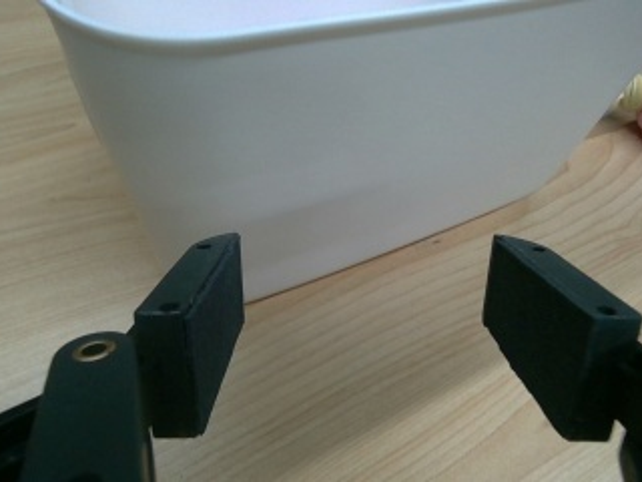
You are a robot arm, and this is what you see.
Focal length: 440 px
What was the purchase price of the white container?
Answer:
The price of the white container cannot be determined from the photo.
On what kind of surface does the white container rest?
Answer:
It rests on a light surface with a wood-grain pattern.
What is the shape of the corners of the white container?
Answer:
They are rounded.
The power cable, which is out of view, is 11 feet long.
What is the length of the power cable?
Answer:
The power cable is 11 feet long.
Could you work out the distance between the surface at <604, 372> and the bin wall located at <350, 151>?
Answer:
0.103 metres
